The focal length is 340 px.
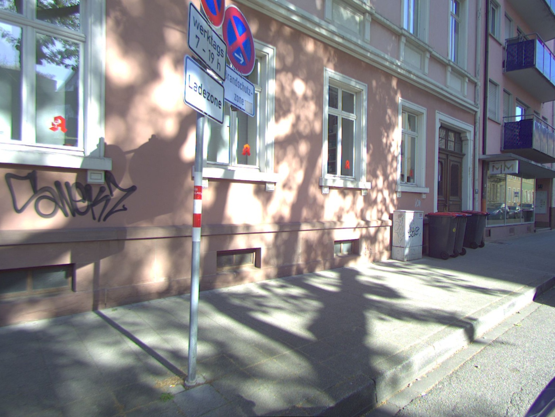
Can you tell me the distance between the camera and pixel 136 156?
4264 millimetres

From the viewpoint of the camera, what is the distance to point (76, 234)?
3763mm

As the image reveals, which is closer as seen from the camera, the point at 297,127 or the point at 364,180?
the point at 297,127

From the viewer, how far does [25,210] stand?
358 cm

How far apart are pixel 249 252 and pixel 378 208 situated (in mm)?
3366

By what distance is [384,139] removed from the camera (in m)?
7.51

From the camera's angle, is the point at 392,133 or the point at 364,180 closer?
the point at 364,180

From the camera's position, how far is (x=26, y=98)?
3714 mm

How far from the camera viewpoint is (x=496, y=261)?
769 centimetres

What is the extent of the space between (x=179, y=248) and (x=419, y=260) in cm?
527

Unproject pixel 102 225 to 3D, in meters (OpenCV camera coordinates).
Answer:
(-2.00, 0.18, 4.02)

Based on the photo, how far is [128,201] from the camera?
4.22 meters

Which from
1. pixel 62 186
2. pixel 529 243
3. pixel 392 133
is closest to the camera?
pixel 62 186

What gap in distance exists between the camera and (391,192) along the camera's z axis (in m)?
7.72

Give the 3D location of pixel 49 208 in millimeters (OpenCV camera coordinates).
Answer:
(-2400, 2, 3720)

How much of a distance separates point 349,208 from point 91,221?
4.53m

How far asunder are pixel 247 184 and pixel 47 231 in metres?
2.59

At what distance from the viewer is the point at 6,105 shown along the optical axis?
3.96 meters

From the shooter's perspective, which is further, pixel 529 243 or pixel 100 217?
pixel 529 243

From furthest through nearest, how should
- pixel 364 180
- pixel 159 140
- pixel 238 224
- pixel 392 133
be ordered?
pixel 392 133, pixel 364 180, pixel 238 224, pixel 159 140

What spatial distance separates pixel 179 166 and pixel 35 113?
63.1 inches

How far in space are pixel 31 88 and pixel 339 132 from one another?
16.2 feet

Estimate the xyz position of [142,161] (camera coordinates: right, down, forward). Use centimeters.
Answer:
(-164, -55, 424)
